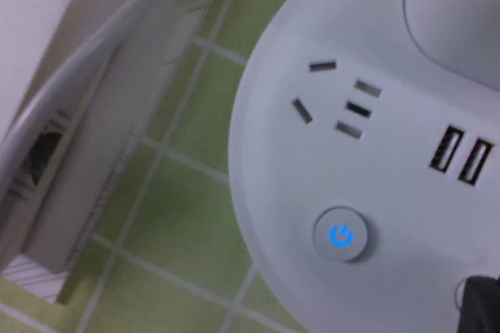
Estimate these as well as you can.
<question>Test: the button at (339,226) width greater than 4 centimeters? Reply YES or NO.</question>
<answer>NO</answer>
